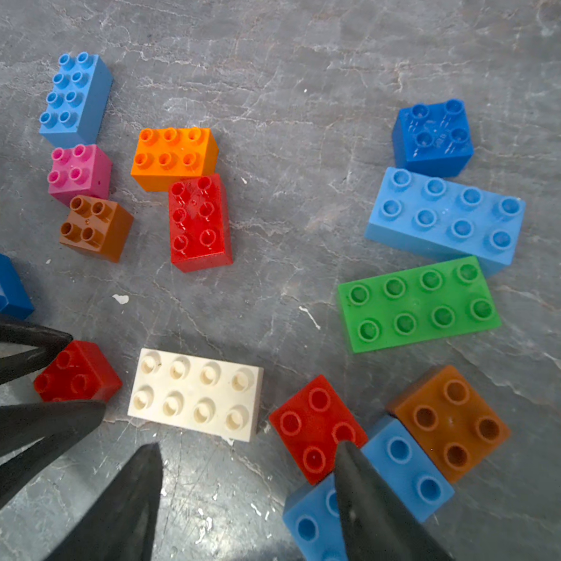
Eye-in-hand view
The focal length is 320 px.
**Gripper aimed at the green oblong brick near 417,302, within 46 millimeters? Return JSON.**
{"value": false}

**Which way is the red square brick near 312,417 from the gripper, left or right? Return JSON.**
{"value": "right"}

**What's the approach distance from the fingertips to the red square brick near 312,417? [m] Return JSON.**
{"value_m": 0.039}

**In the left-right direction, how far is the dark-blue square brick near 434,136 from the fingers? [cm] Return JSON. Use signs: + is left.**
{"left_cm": -9.3}

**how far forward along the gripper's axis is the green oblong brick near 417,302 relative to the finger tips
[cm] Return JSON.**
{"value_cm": 6.2}

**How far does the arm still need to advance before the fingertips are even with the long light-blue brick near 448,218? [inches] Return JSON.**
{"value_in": 3.4}

